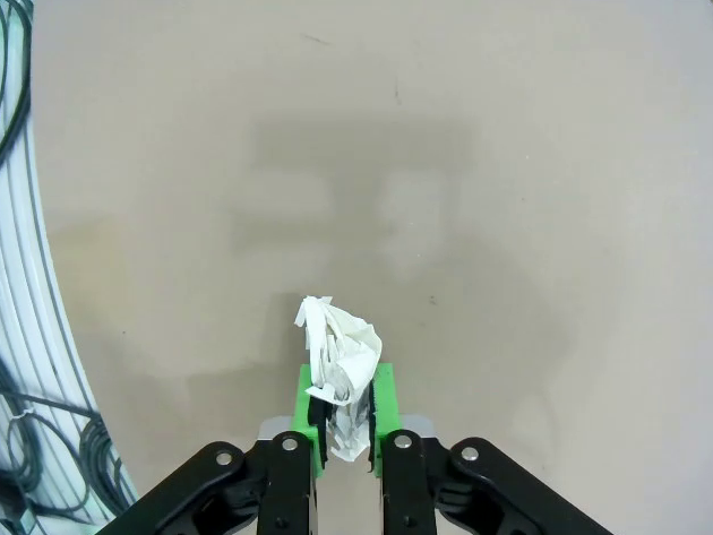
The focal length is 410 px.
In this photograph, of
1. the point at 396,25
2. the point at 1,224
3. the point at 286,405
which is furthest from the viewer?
the point at 1,224

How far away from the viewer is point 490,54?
13.2 centimetres

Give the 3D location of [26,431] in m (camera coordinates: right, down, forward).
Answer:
(-0.362, 0.177, 0.318)

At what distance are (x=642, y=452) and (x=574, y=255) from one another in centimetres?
12.3

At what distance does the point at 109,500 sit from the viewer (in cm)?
32.2

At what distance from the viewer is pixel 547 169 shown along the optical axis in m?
0.139

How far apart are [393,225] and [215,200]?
6.5 centimetres

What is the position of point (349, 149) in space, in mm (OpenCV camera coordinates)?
(-3, -41, 139)

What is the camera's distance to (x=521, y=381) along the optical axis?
0.154 meters

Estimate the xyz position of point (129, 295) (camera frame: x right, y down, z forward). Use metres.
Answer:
(-0.092, 0.011, 0.149)

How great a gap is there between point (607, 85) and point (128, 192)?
0.195 m

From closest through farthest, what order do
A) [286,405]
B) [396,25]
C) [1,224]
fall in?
[396,25] → [286,405] → [1,224]

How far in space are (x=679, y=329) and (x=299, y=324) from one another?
0.175 meters

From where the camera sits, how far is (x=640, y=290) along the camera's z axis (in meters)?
0.148

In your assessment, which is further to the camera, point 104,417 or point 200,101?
point 104,417

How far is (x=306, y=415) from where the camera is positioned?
0.364ft

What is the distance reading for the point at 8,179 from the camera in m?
0.279

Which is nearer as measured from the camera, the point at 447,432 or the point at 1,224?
the point at 447,432

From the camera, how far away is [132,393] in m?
0.156

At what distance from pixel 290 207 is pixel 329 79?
0.048 metres

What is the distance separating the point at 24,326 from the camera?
0.303 meters

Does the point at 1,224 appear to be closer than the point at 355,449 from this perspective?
No

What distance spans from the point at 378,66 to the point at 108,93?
0.108m
